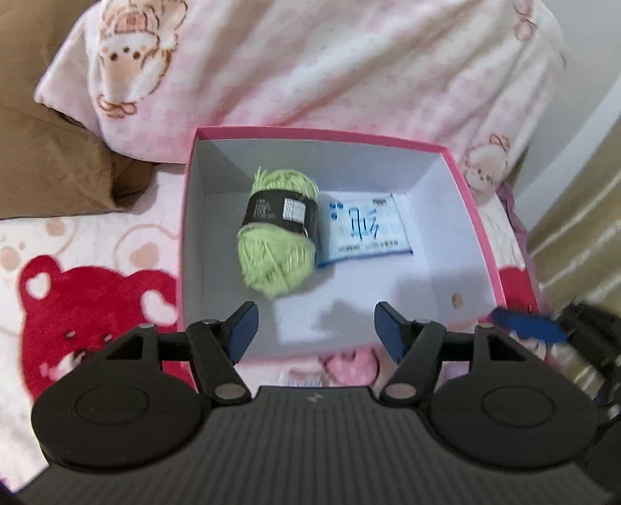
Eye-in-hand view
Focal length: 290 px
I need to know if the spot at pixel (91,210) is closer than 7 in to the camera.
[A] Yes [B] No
[B]
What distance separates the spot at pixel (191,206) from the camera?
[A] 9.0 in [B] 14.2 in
[A]
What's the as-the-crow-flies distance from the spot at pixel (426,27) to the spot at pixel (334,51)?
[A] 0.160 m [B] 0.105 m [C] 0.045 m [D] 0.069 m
[B]
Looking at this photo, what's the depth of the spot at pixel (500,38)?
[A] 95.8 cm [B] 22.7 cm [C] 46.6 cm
[B]
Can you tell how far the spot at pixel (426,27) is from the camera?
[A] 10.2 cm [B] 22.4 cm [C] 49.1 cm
[B]
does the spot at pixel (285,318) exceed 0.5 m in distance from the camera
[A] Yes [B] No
[B]
